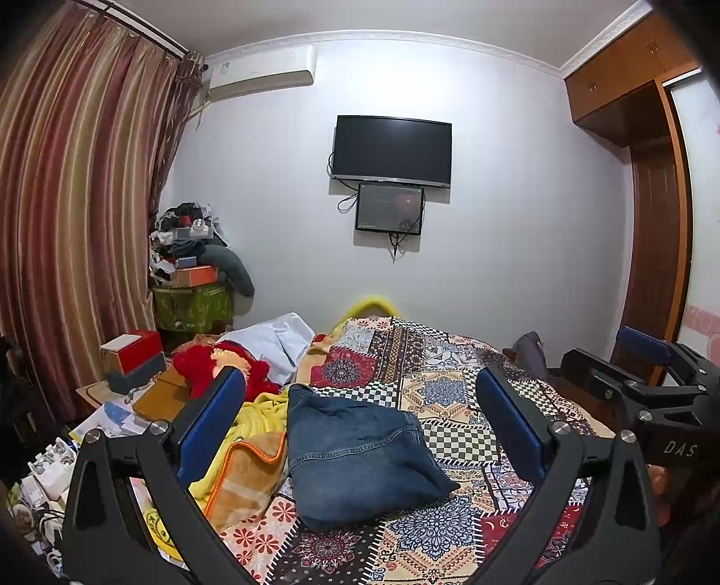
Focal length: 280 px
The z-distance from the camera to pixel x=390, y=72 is 5 ft.
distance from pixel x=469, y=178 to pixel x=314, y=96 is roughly 4 ft
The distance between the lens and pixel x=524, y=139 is 5 ft.
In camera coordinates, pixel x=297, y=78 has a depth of 5 ft.
